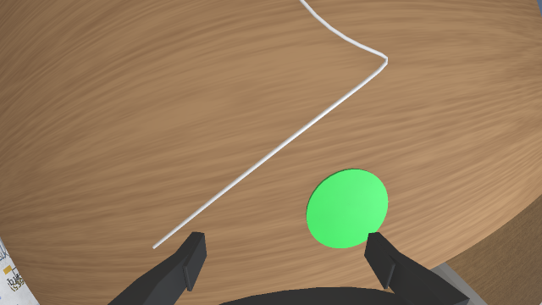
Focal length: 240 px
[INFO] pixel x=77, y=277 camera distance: 10.2 in.
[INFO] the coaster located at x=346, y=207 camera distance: 9.3 in.
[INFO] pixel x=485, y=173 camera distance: 9.5 in.
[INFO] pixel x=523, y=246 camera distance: 47.1 in.
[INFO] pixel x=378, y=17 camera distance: 7.9 in.
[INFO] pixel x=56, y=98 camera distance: 8.1 in.
